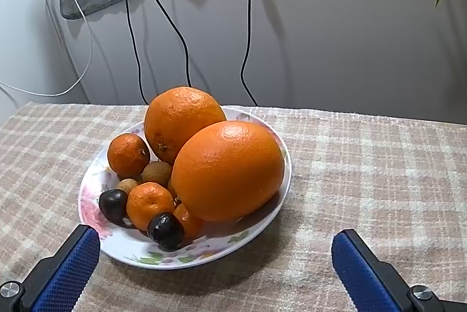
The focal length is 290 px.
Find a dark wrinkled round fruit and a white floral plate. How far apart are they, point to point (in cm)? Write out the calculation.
Dark wrinkled round fruit: at (163, 230), depth ≈ 18.3 cm
White floral plate: at (129, 247), depth ≈ 19.0 cm
Gap in the image plane ≈ 3.1 cm
Depth gap = 19.0 − 18.3 = 0.7 cm
Distance = √(gap in the image plane² + depth gap²) = √(3.1² + 0.7²) = 3.2 cm
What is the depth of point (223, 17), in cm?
45.1
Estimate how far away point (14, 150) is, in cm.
37.2
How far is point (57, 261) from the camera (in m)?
0.079
